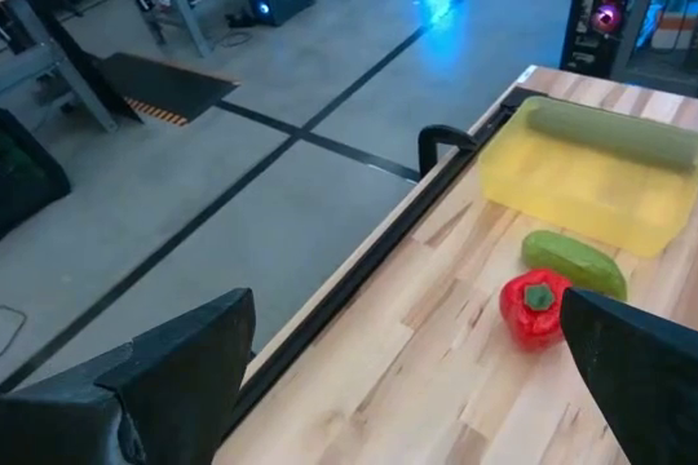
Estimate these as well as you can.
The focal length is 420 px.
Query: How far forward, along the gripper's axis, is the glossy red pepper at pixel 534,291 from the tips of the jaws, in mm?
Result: 286
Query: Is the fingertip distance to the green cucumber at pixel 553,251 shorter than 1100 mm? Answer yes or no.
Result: Yes.
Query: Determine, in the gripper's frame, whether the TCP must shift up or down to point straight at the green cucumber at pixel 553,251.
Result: down
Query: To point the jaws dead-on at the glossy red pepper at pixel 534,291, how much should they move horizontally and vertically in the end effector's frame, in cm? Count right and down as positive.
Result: (15.7, 14.2)
